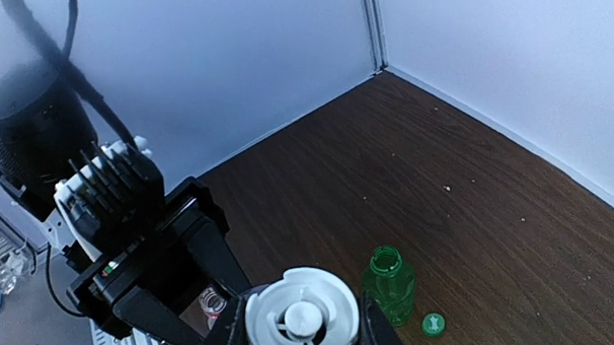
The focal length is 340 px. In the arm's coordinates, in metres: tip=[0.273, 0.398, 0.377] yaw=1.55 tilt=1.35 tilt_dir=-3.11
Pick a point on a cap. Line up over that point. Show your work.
Cap: pixel (302, 322)
Where the gripper would land: (300, 316)
Gap right in the picture: about 0.003 m
Gap up in the picture: about -0.007 m
Picture right, in the arm's axes = (cos(yaw), sin(yaw)) = (cos(1.55), sin(1.55)) = (0.021, 1.000)
Picture up, in the arm's axes = (-sin(yaw), cos(yaw)) = (-1.000, 0.021)
Move = gap right * picture right + gap up * picture up = 0.003 * (0.021, 1.000) + (-0.007) * (-1.000, 0.021) = (0.007, 0.003) m
Goal = tip + move = (0.273, 0.398) + (0.007, 0.003) = (0.280, 0.401) m
Distance to move = sqrt(0.007^2 + 0.003^2) = 0.008 m
Lined up already (within 0.02 m)? 0.008 < 0.02, so yes
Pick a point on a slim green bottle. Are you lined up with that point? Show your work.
Slim green bottle: pixel (389, 284)
Where the gripper would land: (300, 316)
Gap right in the picture: about 0.038 m
Gap up in the picture: about 0.119 m
Picture right, in the arm's axes = (cos(yaw), sin(yaw)) = (cos(1.55), sin(1.55)) = (0.021, 1.000)
Picture up, in the arm's axes = (-sin(yaw), cos(yaw)) = (-1.000, 0.021)
Move = gap right * picture right + gap up * picture up = 0.038 * (0.021, 1.000) + 0.119 * (-1.000, 0.021) = (-0.118, 0.040) m
Goal = tip + move = (0.273, 0.398) + (-0.118, 0.040) = (0.155, 0.438) m
Distance to move = sqrt((-0.118)^2 + 0.040^2) = 0.125 m
Lined up (within 0.02 m)? 0.125 >= 0.02, so no
